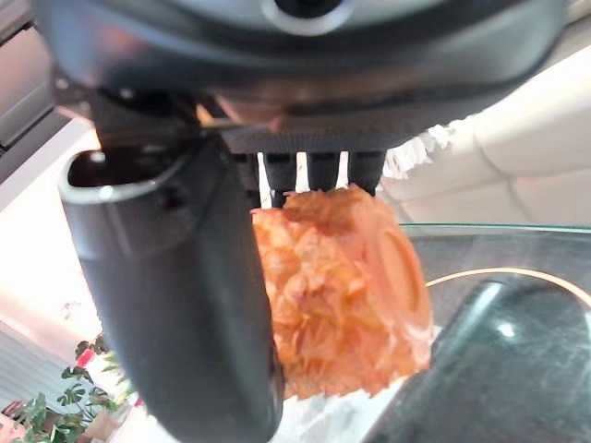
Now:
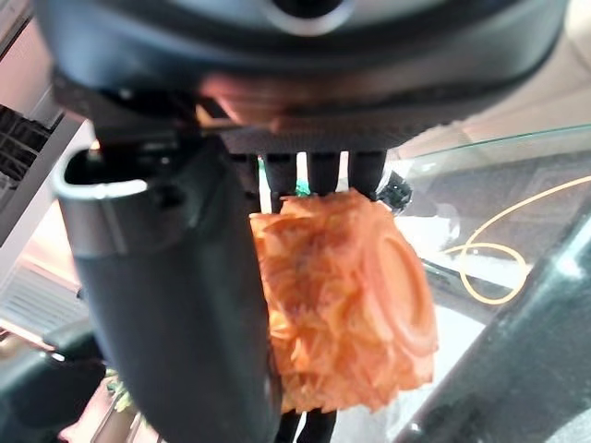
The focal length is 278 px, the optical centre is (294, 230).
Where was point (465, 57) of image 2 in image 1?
on the gripper
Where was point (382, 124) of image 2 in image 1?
on the gripper
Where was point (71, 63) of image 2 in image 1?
on the gripper
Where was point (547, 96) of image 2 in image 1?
[465, 190]
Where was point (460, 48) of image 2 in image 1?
on the gripper
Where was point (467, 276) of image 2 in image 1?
hidden
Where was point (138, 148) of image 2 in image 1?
on the gripper
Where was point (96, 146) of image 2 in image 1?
on the gripper
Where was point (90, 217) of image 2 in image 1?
on the gripper
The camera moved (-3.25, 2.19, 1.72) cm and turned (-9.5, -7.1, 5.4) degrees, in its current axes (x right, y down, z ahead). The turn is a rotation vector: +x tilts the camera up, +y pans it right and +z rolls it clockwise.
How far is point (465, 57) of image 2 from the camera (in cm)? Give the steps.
Same point in image 1: it moves with the camera, so can't triangulate
Depth by eye ≈ 4.3 cm
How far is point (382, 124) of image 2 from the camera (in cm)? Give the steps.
Same point in image 1: it moves with the camera, so can't triangulate
Depth by eye ≈ 5.8 cm
